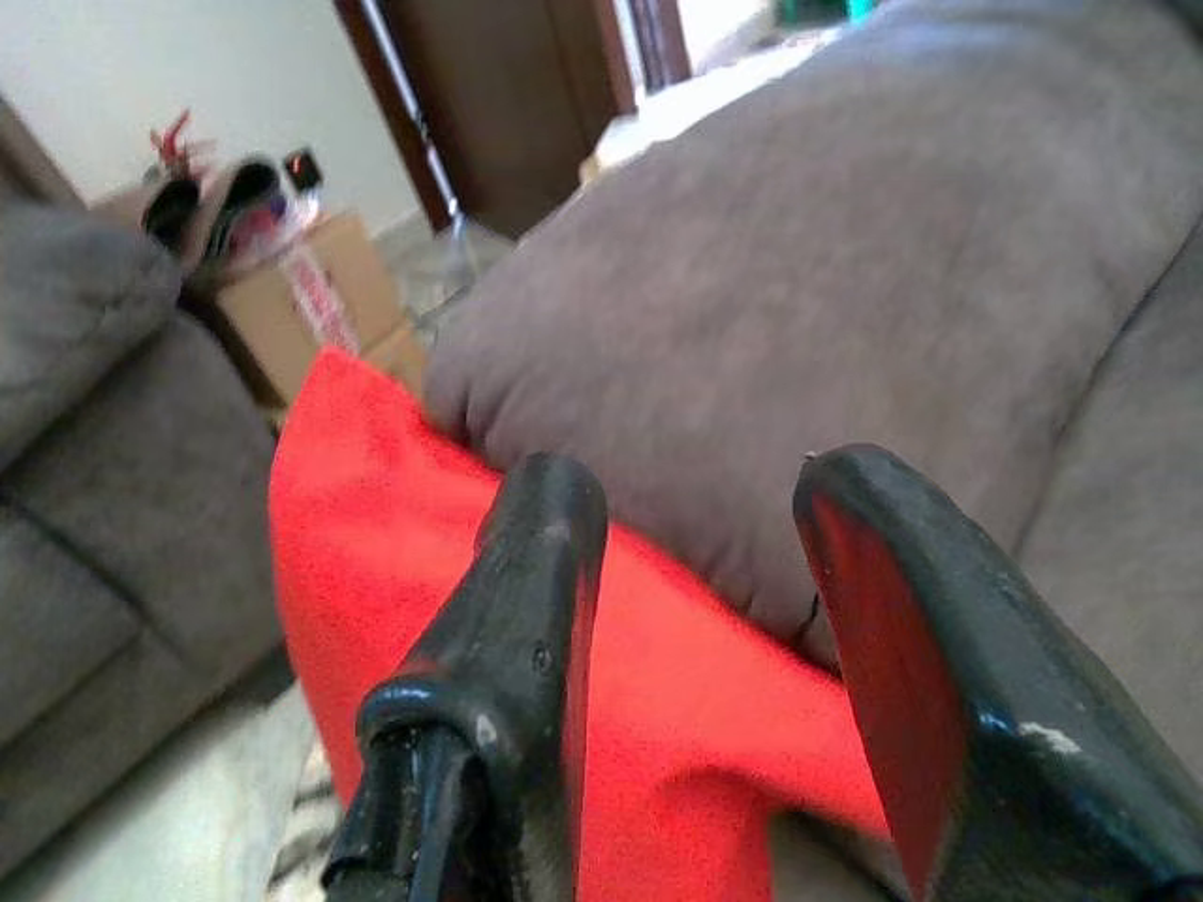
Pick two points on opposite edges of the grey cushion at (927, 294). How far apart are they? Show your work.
True span ≈ 22.9 cm
Endpoints: (675, 143), (1084, 389)
Span in pixels = √((1084 - 675)² + (389 - 143)²) = 477 px
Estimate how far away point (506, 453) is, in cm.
32.3
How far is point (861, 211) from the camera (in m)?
0.328
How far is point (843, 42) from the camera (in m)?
0.519
